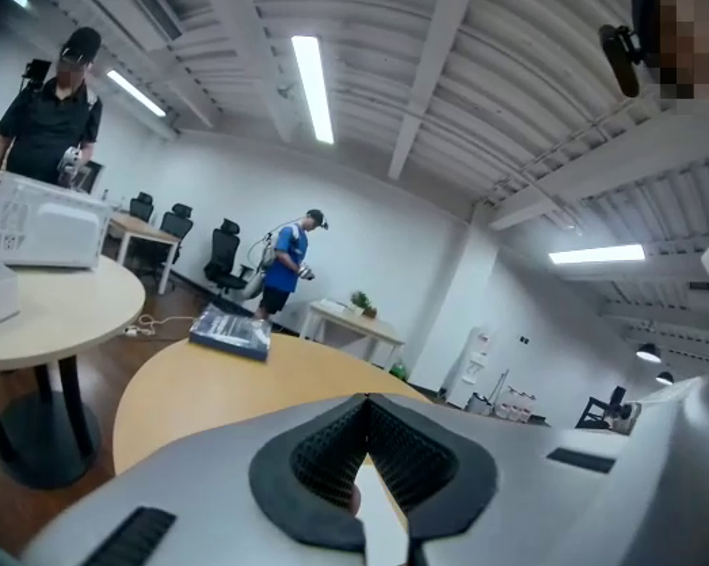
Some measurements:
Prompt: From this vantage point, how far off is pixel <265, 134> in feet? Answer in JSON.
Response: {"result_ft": 9.4}

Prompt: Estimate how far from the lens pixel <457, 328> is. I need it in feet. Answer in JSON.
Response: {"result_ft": 8.7}

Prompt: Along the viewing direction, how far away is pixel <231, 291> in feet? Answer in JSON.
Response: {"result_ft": 9.3}

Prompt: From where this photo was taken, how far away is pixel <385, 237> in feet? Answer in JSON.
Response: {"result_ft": 9.4}

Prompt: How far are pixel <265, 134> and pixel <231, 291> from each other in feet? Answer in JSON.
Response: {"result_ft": 8.5}

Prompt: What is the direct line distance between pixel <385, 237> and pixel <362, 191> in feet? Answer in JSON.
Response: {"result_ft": 2.5}

